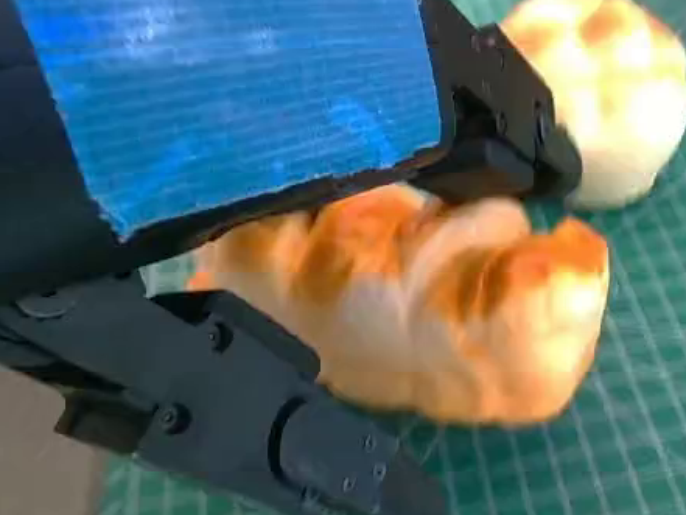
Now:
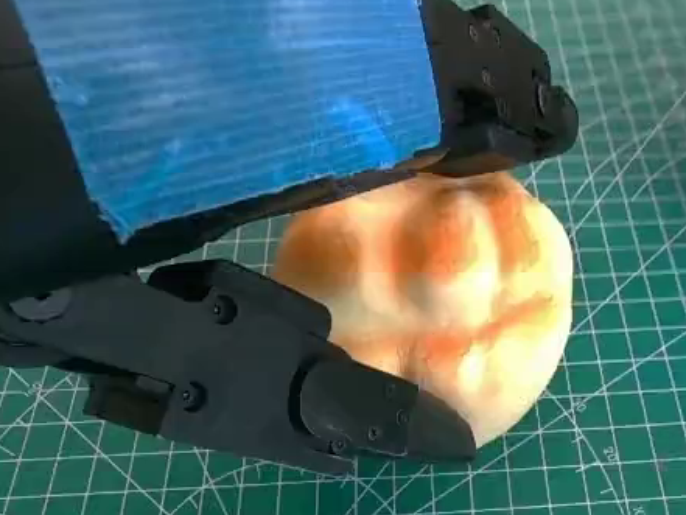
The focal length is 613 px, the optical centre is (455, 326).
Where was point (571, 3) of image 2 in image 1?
out of view
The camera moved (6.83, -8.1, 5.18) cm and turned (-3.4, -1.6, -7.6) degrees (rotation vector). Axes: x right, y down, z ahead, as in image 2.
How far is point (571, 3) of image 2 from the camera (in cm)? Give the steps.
Match in image 1: out of view, so can't triangulate
Estimated depth ~ 24.8 cm
